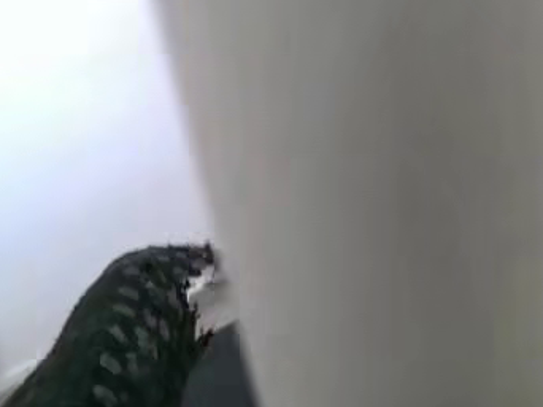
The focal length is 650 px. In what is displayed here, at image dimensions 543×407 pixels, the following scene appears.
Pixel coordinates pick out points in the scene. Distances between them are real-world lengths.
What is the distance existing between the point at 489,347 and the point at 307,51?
0.030 meters

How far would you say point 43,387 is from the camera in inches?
2.49

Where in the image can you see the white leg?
(418, 217)

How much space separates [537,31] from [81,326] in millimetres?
53

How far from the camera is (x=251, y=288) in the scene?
6.1 centimetres

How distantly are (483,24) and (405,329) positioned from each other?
26 millimetres

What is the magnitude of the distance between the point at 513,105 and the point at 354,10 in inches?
0.61

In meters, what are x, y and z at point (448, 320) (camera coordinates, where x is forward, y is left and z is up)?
(0.053, -0.015, -0.010)

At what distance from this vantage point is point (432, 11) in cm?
5.0

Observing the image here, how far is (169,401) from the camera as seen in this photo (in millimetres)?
70

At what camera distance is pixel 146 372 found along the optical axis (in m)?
0.067

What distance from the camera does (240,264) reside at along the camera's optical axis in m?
0.061

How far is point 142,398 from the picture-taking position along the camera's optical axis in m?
0.065

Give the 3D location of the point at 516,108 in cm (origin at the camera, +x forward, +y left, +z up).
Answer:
(5.2, -2.1, 0.8)

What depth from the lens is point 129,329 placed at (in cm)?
6.9
